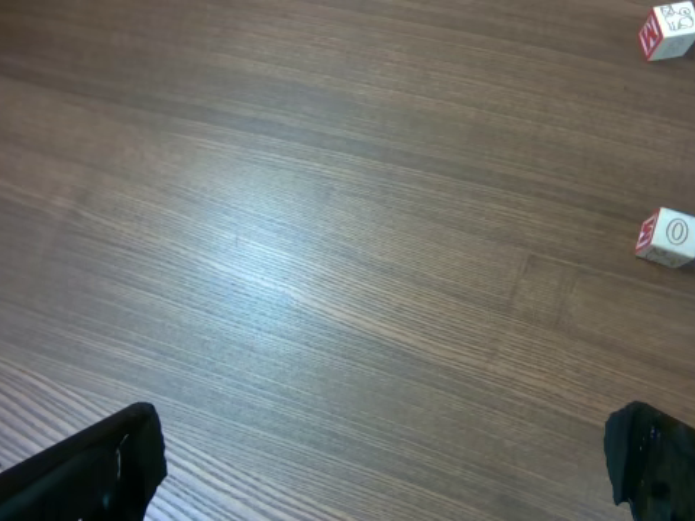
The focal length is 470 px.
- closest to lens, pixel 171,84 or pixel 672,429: Pixel 672,429
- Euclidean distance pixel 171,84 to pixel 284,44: 110 millimetres
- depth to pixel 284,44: 443 millimetres
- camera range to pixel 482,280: 352 millimetres
